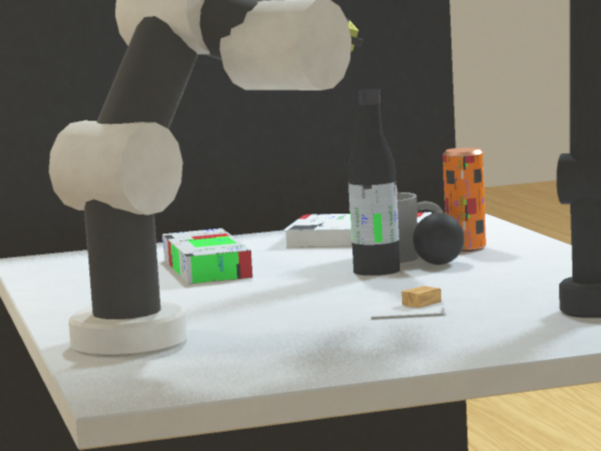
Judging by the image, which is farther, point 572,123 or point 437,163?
point 437,163

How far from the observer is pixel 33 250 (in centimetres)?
252.9

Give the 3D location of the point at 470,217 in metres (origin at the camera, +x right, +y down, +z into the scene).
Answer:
(0.226, -0.011, 2.238)

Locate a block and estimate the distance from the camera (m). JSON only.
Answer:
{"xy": [421, 296], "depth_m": 1.924}

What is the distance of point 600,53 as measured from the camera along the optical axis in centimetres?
180.8

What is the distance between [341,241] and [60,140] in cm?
64.3

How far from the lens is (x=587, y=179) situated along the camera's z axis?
180.4cm

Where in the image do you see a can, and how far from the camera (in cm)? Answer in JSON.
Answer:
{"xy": [466, 194], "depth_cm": 223.3}

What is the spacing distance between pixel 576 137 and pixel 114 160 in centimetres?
49.6

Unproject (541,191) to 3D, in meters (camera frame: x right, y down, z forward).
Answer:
(0.971, -0.138, 6.804)

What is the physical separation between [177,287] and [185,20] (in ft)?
1.447

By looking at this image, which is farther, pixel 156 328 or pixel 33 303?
pixel 33 303

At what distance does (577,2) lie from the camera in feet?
5.943

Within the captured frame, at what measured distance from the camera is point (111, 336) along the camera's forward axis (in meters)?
1.762

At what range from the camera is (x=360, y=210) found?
2115 mm

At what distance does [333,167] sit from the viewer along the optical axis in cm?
263.5

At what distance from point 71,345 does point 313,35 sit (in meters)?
0.418

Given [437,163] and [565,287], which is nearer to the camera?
[565,287]

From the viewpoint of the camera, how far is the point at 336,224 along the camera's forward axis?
2381mm
